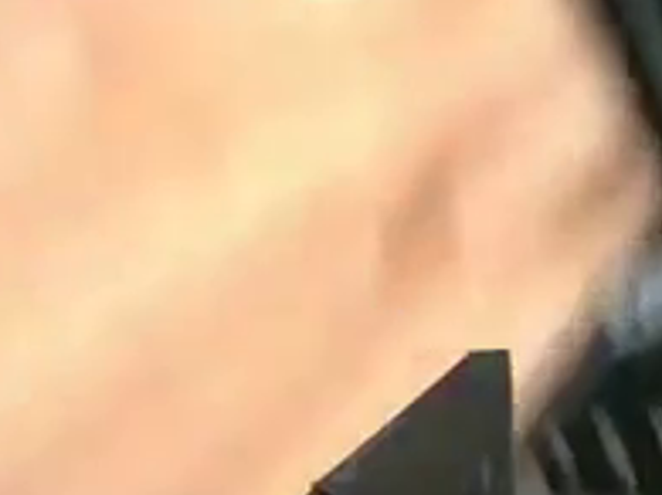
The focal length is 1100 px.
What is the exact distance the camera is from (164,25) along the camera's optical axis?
38.0 cm

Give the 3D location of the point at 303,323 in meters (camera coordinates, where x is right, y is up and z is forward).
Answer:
(-0.008, -0.027, 0.405)

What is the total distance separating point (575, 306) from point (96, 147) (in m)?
0.265

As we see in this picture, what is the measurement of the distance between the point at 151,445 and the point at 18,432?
43 millimetres

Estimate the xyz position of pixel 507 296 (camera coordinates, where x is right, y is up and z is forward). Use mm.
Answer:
(81, -22, 493)

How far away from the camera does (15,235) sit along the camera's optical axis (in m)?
0.335

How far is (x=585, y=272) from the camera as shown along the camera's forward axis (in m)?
0.542

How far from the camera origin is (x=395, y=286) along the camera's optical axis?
0.442m

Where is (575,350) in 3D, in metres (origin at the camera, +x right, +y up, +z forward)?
(0.120, -0.050, 0.525)

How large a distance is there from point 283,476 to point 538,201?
20.0cm

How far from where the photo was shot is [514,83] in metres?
0.519

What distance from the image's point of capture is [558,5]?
21.80 inches

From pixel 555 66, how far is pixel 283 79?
0.611ft

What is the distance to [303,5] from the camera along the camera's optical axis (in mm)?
425

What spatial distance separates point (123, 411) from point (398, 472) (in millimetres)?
283

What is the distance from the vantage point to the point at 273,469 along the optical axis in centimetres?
38.8

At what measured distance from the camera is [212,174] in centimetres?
38.6
